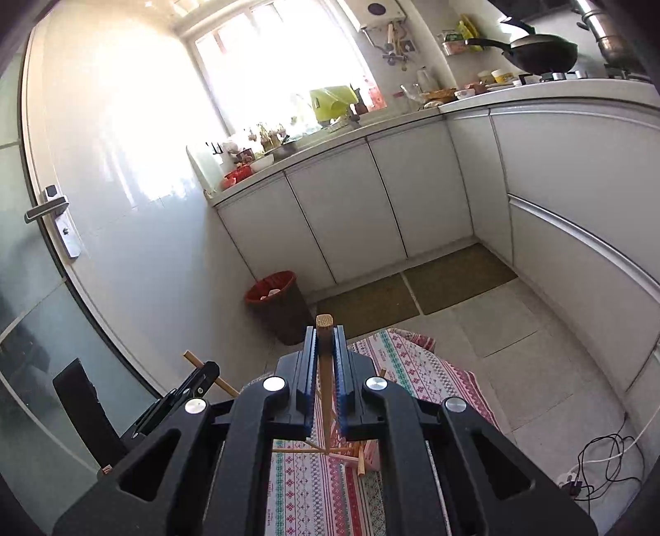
I'd like to know which is nearer the camera: the point at [183, 245] or the darker chopstick located at [325, 324].
The darker chopstick located at [325, 324].
Is the point at [344, 122] or the point at [119, 351] the nearer one?
The point at [119, 351].
Depth to the point at [272, 127], please. Answer in cm.
149cm.
Would the point at [427, 89] be more than 70cm from the camera in this shot?
Yes.
How far back from the lens is the point at [218, 450] in cm?
6cm.
I'd like the distance from the camera to the point at [433, 320]. Answer in cm.
95cm.
